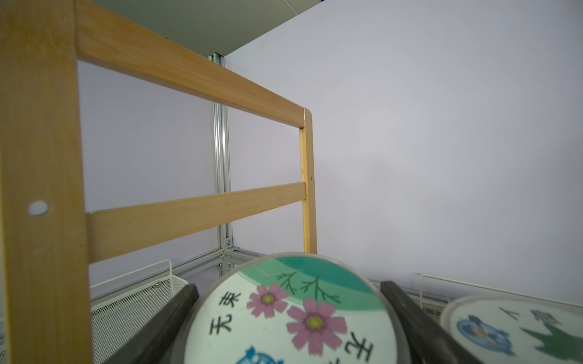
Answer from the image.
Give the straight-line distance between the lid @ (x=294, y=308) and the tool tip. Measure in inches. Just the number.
0.6
